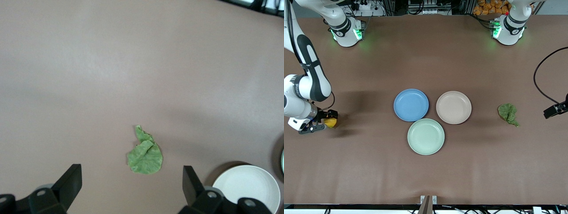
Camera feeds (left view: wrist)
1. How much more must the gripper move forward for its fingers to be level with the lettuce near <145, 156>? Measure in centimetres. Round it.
Approx. 34 cm.
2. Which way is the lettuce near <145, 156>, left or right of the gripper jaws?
Right.
